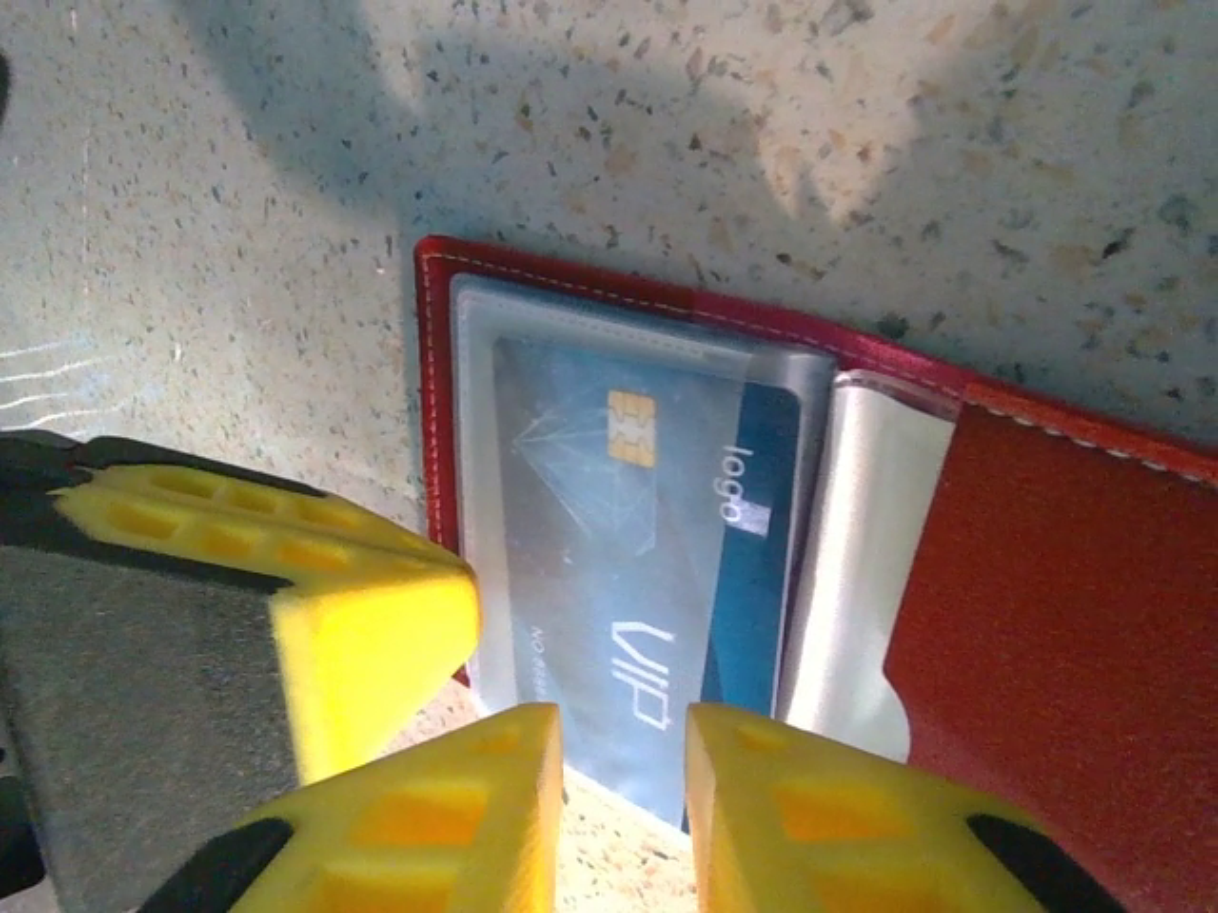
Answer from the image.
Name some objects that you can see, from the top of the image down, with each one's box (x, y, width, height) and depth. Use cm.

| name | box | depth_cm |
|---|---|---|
| red leather wallet | [415, 236, 803, 673] | 8.6 |
| blue plastic card | [459, 287, 373, 539] | 11.5 |

